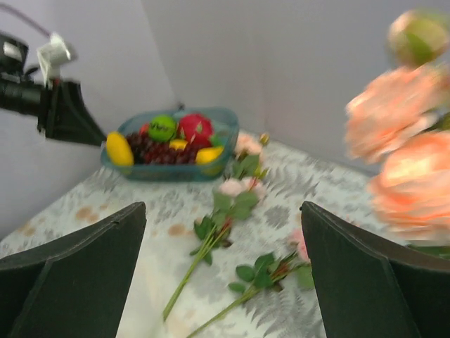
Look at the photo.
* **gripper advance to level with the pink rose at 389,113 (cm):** 5.6
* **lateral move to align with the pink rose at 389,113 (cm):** right 10.3
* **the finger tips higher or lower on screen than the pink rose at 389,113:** lower
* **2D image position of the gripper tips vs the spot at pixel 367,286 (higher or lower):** higher
